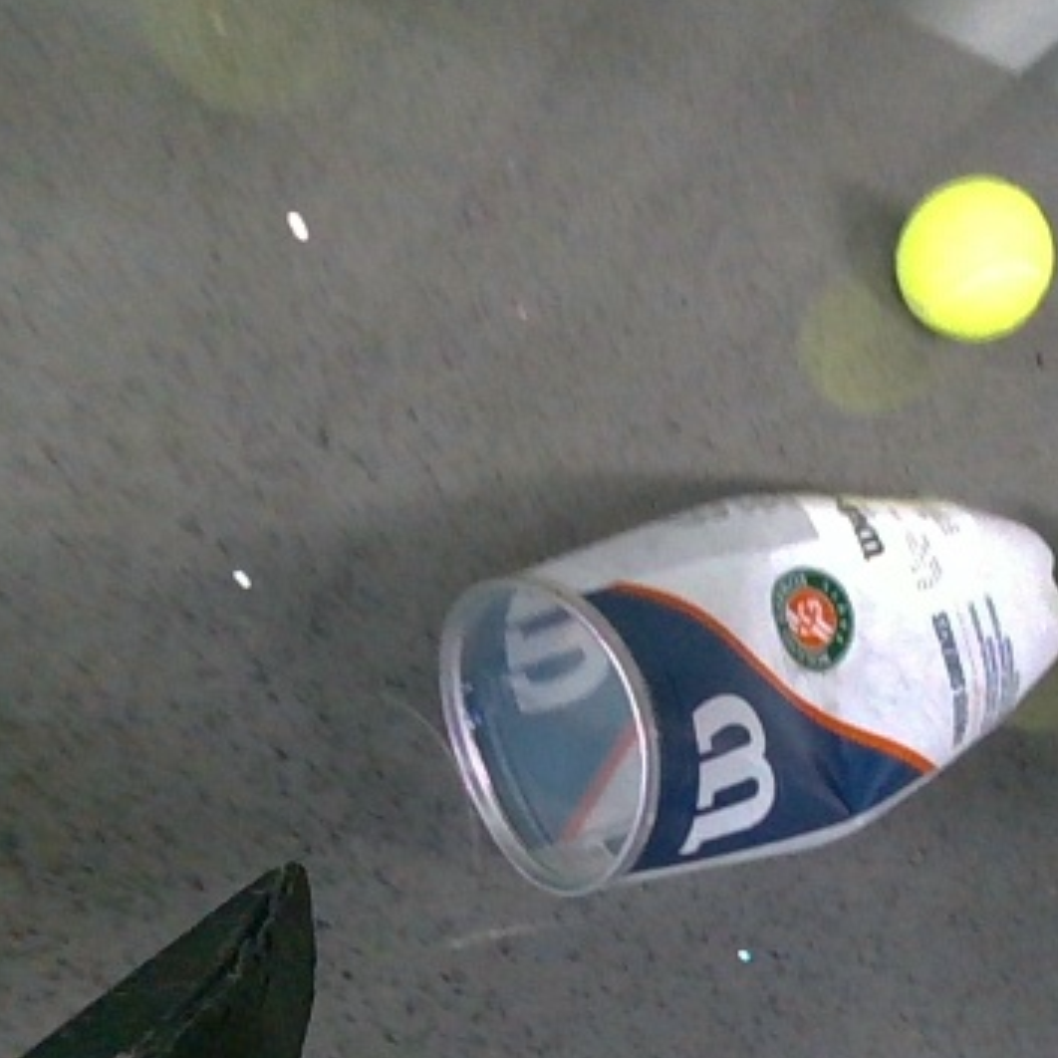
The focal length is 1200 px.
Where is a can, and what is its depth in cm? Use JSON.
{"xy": [724, 682], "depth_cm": 28.0}
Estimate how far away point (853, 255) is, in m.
0.545
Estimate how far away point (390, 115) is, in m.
0.395
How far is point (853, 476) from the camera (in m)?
0.476
